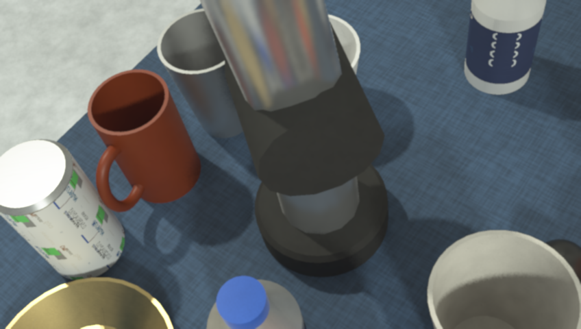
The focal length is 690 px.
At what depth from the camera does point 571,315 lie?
16.36 inches

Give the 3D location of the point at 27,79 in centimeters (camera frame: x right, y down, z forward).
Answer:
(-76.9, -24.9, 200.2)

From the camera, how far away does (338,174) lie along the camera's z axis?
448 mm

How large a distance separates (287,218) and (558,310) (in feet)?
0.691

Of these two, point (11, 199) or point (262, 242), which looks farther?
point (262, 242)

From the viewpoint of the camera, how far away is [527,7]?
54.8 centimetres

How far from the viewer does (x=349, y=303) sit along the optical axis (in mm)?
539

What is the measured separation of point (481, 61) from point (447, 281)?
235 mm

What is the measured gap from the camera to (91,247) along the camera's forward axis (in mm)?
547

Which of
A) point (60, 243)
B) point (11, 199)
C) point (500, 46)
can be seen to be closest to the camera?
point (11, 199)

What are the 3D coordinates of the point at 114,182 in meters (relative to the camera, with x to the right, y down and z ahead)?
(-0.163, 0.017, 0.635)

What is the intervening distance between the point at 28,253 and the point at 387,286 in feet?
1.034

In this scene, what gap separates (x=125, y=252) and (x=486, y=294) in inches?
11.88

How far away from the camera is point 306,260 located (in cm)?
53.0

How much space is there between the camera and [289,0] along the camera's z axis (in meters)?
0.338

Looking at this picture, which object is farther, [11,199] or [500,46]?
[500,46]

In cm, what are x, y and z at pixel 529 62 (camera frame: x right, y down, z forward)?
(21.2, -9.0, 60.7)

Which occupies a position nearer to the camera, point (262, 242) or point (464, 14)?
point (262, 242)

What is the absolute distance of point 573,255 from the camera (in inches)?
19.47

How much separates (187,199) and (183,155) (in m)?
0.048

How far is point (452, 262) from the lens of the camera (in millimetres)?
443

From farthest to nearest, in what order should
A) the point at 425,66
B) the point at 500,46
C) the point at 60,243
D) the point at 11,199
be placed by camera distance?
1. the point at 425,66
2. the point at 500,46
3. the point at 60,243
4. the point at 11,199

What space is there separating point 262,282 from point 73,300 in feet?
0.636
